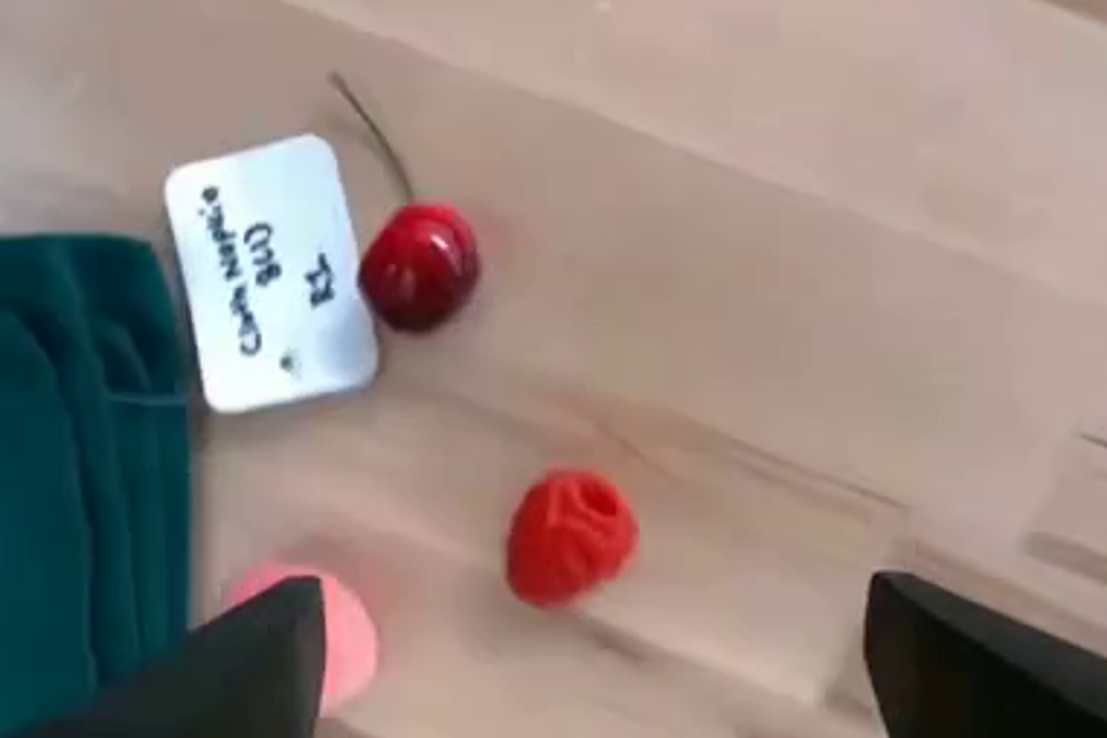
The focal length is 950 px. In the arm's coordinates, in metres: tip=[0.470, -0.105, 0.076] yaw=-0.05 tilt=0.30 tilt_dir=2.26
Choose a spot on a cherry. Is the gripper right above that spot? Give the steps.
Cherry: pixel (419, 265)
Where the gripper would land: (654, 490)
Gap right in the image ≈ -0.041 m
Gap up in the image ≈ 0.043 m
Image right, in the arm's axes = (cos(yaw), sin(yaw)) = (cos(-0.05), sin(-0.05)) = (0.999, -0.050)
Image up, in the arm's axes = (-sin(yaw), cos(yaw)) = (0.050, 0.999)
Move = gap right × image right + gap up × image up = -0.041 × (0.999, -0.050) + 0.043 × (0.050, 0.999) = (-0.039, 0.045) m
Target = tip + move = (0.470, -0.105) + (-0.039, 0.045) = (0.431, -0.060) m
Distance to move = √((-0.039)² + 0.045²) = 0.060 m
Lined up (within 0.02 m)? 0.060 ≥ 0.02, so no
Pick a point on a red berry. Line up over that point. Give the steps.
Red berry: pixel (570, 536)
Where the gripper would land: (654, 490)
Gap right in the image ≈ -0.014 m
Gap up in the image ≈ -0.005 m
Image right, in the arm's axes = (cos(yaw), sin(yaw)) = (cos(-0.05), sin(-0.05)) = (0.999, -0.050)
Image up, in the arm's axes = (-sin(yaw), cos(yaw)) = (0.050, 0.999)
Move = gap right × image right + gap up × image up = -0.014 × (0.999, -0.050) + (-0.005) × (0.050, 0.999) = (-0.014, -0.004) m
Target = tip + move = (0.470, -0.105) + (-0.014, -0.004) = (0.456, -0.109) m
Distance to move = √((-0.014)² + (-0.004)²) = 0.015 m
Lined up already (within 0.02 m)? 0.015 < 0.02, so yes
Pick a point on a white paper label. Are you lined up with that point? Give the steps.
White paper label: pixel (268, 306)
Where the gripper would land: (654, 490)
Gap right in the image ≈ -0.077 m
Gap up in the image ≈ 0.035 m
Image right, in the arm's axes = (cos(yaw), sin(yaw)) = (cos(-0.05), sin(-0.05)) = (0.999, -0.050)
Image up, in the arm's axes = (-sin(yaw), cos(yaw)) = (0.050, 0.999)
Move = gap right × image right + gap up × image up = -0.077 × (0.999, -0.050) + 0.035 × (0.050, 0.999) = (-0.075, 0.039) m
Target = tip + move = (0.470, -0.105) + (-0.075, 0.039) = (0.395, -0.066) m
Distance to move = √((-0.075)² + 0.039²) = 0.085 m
Lined up (within 0.02 m)? 0.085 ≥ 0.02, so no
